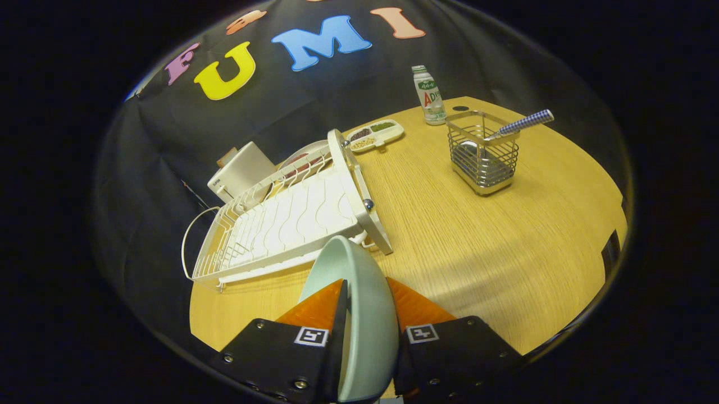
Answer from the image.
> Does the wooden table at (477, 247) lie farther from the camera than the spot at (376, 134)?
no
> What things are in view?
Dish rack, bowl, bottle, wire basket, table, colourful letters
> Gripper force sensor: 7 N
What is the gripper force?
7 N
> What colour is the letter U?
Yellow
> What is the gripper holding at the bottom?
It is holding a pale green bowl.
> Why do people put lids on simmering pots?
A lid keeps heat and steam in, so food cooks faster with less energy.
